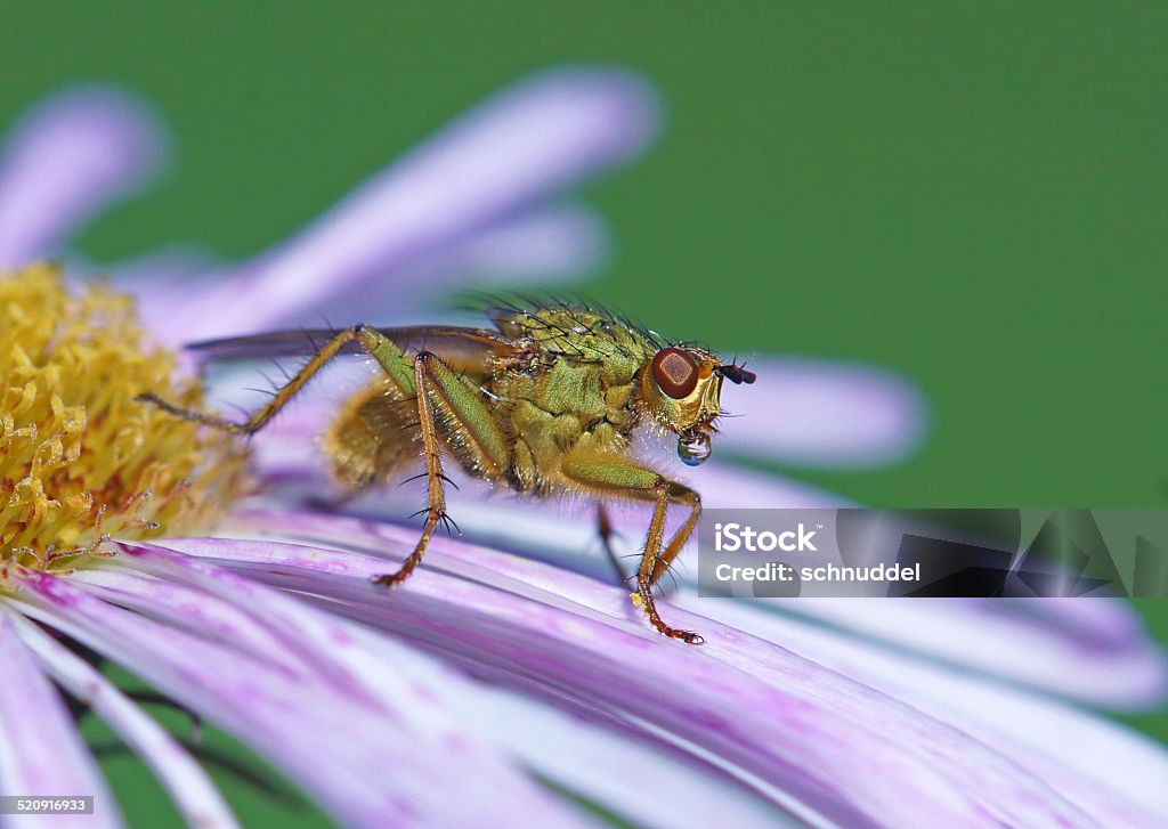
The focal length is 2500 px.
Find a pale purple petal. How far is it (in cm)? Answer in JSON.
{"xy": [444, 192], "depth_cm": 6.0}
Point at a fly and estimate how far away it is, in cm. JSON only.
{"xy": [512, 416], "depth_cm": 4.8}
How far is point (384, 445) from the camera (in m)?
0.049
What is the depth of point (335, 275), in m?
0.060
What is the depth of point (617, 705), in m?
0.041
